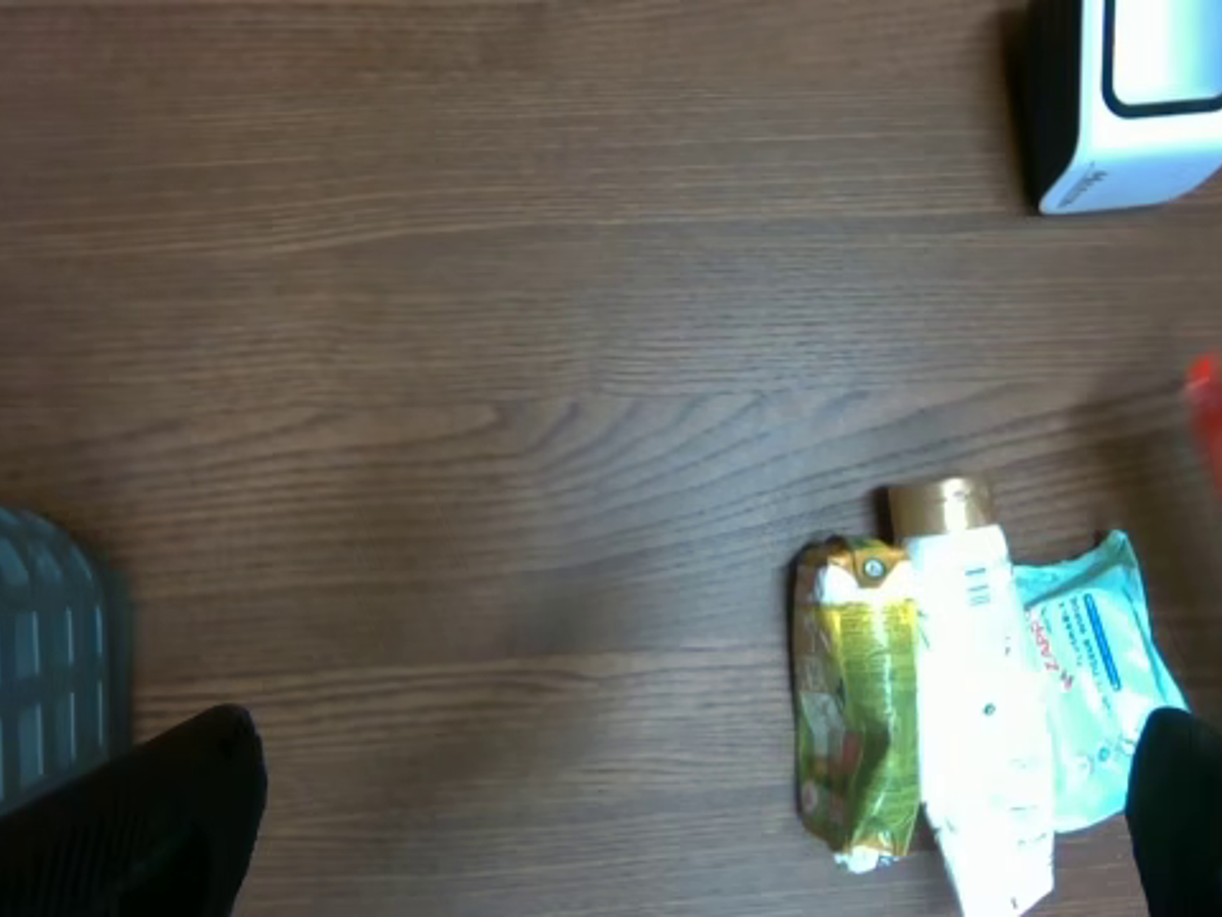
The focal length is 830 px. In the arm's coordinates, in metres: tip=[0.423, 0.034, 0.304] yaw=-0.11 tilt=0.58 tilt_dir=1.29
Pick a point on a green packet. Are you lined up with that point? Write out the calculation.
Green packet: at (851, 584)
Going straight down, the gripper lands at: (608, 601)
Error right in the image ~ 0.104 m
Error up in the image ~ 0.012 m
Image right, in the arm's axes = (cos(yaw), sin(yaw)) = (cos(-0.11), sin(-0.11)) = (0.994, -0.110)
Image up, in the arm's axes = (-sin(yaw), cos(yaw)) = (0.110, 0.994)
Move = error right * image right + error up * image up = 0.104 * (0.994, -0.110) + 0.012 * (0.110, 0.994) = (0.105, 0.000) m
Target = tip + move = (0.423, 0.034) + (0.105, 0.000) = (0.528, 0.034) m
Distance to move = sqrt(0.105**2 + 0.000**2) = 0.105 m
Lined up (within 0.02 m)? 0.105 >= 0.02, so no
